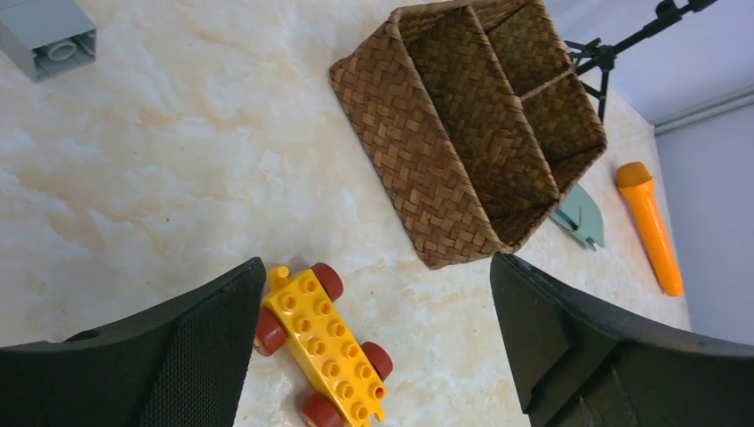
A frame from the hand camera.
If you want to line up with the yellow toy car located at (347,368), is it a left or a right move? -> left
